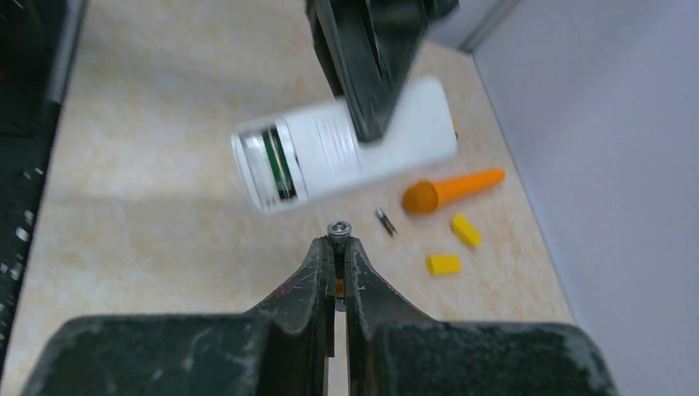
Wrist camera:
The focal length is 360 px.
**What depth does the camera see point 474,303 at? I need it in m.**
0.500 m

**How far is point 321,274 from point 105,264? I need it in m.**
0.310 m

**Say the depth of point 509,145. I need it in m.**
0.737 m

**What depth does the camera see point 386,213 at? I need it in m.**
0.497 m

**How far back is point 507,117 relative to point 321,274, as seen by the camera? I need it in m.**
0.642 m

